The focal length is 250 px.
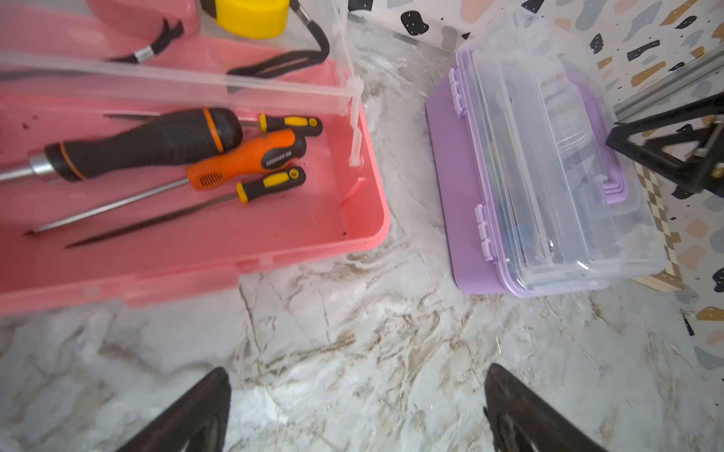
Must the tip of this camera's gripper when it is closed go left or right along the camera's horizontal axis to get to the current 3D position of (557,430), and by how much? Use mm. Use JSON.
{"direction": "right", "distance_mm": 49}

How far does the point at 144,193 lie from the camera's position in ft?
0.637

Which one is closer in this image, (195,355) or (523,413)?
(523,413)

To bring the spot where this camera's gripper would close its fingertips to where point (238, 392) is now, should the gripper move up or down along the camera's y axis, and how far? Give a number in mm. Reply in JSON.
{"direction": "down", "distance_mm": 58}

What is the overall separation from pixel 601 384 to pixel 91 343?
1.801ft

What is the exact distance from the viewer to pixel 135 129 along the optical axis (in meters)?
0.177

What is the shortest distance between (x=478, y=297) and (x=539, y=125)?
0.584ft

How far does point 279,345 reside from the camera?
8.09 inches

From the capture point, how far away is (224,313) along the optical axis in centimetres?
19.6

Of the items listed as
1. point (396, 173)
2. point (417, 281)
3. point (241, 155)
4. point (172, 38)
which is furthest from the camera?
point (396, 173)

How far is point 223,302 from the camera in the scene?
198 mm

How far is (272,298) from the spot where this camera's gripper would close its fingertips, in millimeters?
137

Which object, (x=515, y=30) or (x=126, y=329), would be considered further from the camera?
(x=515, y=30)

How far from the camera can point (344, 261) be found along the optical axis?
244 millimetres

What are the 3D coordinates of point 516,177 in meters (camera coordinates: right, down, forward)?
(0.148, -0.051, 0.237)

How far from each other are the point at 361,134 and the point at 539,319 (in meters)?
0.318

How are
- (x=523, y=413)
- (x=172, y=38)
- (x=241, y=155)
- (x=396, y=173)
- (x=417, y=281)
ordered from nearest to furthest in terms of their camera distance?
(x=523, y=413) → (x=172, y=38) → (x=241, y=155) → (x=417, y=281) → (x=396, y=173)

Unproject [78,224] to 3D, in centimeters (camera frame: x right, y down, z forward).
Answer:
(-19.4, -0.8, 17.6)

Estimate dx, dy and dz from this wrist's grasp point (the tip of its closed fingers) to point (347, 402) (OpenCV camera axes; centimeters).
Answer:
(-0.9, 8.1, 11.9)

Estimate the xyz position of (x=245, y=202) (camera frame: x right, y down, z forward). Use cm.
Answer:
(-9.6, -2.7, 21.7)

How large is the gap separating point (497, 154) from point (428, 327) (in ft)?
0.573

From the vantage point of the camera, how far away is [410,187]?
0.976 feet

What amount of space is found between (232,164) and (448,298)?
9.65 inches

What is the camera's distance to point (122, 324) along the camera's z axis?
172 mm

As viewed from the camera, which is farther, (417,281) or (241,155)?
(417,281)

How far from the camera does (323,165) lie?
0.259 m

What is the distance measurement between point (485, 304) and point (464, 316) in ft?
0.124
